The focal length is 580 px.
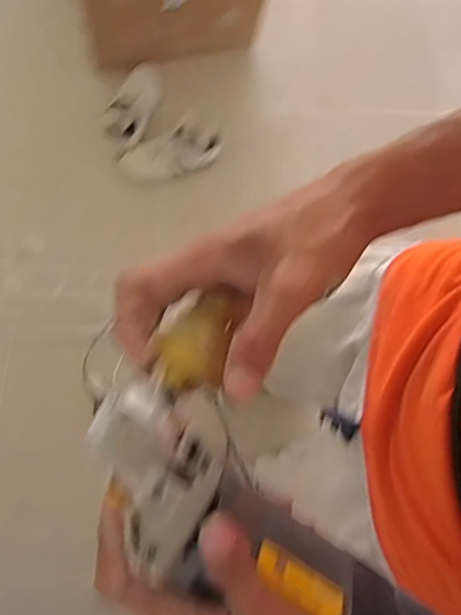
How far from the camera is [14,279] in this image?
152.7cm

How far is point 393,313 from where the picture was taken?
56.2 cm

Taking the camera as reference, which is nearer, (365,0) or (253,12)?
(253,12)

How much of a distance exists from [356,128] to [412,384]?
1.30m

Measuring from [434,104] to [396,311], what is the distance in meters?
1.94

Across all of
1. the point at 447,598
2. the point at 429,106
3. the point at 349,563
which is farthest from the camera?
the point at 429,106

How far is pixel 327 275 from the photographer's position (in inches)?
12.06

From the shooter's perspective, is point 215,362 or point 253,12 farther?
point 253,12

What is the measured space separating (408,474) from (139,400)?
27.8 cm

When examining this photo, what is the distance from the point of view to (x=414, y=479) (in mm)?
501

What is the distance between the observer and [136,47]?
5.155 ft

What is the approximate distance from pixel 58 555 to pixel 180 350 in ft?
4.19

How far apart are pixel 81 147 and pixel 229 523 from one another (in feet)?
4.71

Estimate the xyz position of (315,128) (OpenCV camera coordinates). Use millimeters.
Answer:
(240, -518, 1644)

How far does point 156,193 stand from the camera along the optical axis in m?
1.61

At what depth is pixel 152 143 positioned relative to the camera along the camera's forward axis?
59.77 inches

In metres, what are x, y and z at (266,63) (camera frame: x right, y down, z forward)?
(0.110, -0.765, 1.743)

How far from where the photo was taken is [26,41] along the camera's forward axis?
1729 mm

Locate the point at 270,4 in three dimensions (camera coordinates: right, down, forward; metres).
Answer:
(0.137, -1.038, 1.888)

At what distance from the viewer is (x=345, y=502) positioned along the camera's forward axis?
2.289 ft

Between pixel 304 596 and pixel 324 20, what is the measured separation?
80.79 inches

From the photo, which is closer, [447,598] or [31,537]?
[447,598]

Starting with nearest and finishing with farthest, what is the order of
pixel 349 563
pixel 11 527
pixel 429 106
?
pixel 349 563
pixel 11 527
pixel 429 106
